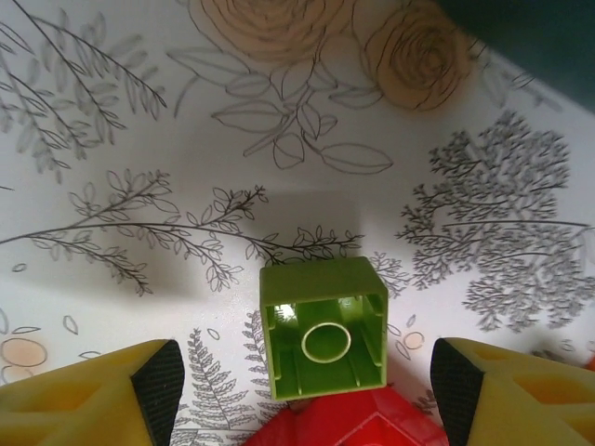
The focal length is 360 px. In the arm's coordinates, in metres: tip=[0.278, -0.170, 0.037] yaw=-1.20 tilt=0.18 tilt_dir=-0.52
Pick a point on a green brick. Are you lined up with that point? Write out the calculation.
Green brick: at (312, 350)
Going straight down, the gripper lands at: (304, 343)
Gap right in the image ~ 0.002 m
Gap up in the image ~ -0.003 m
Image right, in the arm's axes = (cos(yaw), sin(yaw)) = (cos(-1.20), sin(-1.20)) = (0.362, -0.932)
Image up, in the arm's axes = (-sin(yaw), cos(yaw)) = (0.932, 0.362)
Move = gap right * image right + gap up * image up = 0.002 * (0.362, -0.932) + (-0.003) * (0.932, 0.362) = (-0.002, -0.003) m
New position = tip + move = (0.278, -0.170) + (-0.002, -0.003) = (0.276, -0.173) m
Length of the move = sqrt((-0.002)**2 + (-0.003)**2) = 0.004 m
Lined up (within 0.02 m)? 0.004 < 0.02, so yes
